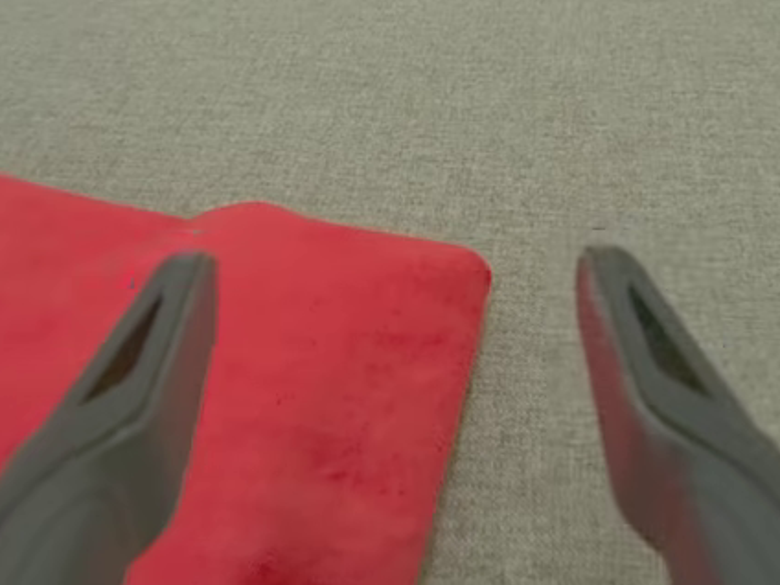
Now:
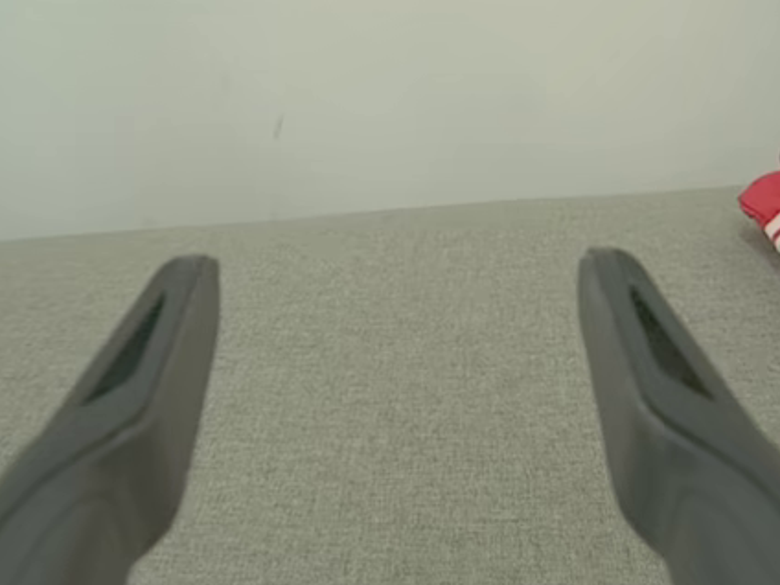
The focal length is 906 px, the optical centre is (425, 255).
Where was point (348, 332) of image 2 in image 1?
[413, 68]
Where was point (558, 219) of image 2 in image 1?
out of view
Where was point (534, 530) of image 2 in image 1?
hidden
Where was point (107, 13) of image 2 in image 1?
out of view
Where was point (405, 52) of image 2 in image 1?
out of view
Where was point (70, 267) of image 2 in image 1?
out of view
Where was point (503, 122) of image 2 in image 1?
out of view
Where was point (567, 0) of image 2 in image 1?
out of view
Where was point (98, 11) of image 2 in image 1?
out of view
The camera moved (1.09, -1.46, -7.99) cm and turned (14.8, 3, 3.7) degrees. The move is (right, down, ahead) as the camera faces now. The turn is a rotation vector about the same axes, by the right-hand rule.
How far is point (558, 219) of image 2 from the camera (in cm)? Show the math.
Match in image 1: out of view, so can't triangulate
Estimated depth: about 46.6 cm
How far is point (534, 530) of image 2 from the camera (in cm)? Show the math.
Match in image 1: hidden, so can't triangulate
Estimated depth: about 26.9 cm
